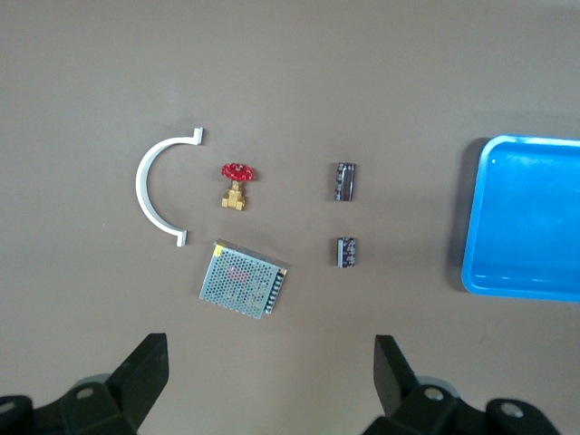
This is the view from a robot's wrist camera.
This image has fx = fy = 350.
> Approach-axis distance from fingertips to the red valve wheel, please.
Roughly 0.406 m.
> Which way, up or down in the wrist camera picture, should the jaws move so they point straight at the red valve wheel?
Up.
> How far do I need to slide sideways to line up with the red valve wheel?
Left: 0.084 m.
